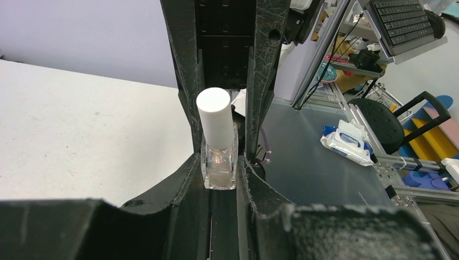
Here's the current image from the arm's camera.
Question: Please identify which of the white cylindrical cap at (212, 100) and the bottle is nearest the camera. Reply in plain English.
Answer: The white cylindrical cap, it seems.

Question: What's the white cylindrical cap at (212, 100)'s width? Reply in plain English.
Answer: 15 mm, roughly.

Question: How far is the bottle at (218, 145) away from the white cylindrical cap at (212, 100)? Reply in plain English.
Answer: I get 30 mm.

